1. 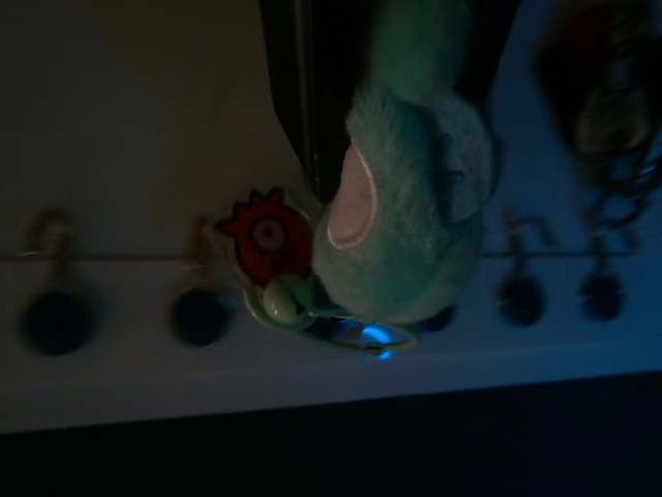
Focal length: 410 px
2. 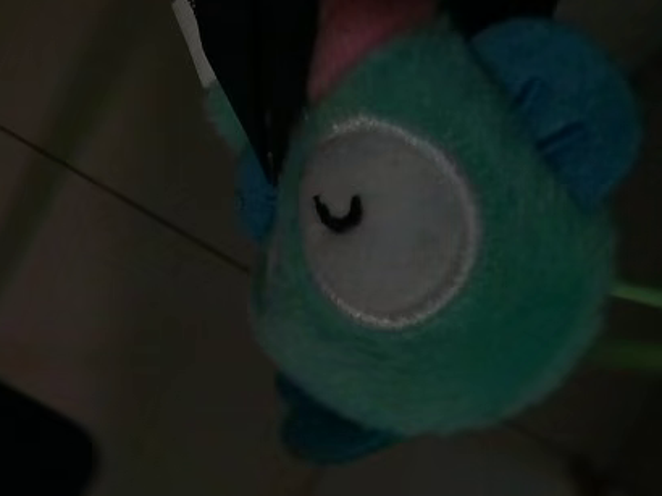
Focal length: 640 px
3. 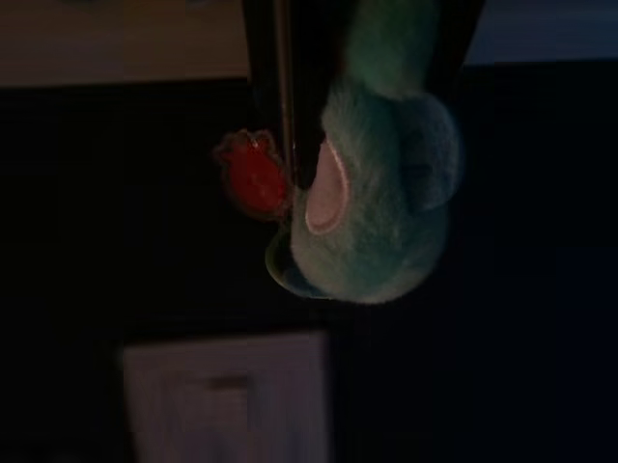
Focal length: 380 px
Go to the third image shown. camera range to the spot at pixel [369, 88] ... 6 centimeters
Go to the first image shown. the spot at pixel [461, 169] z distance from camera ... 6 centimeters
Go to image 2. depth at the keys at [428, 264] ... 7 centimeters
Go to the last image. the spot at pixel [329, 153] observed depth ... 7 centimeters
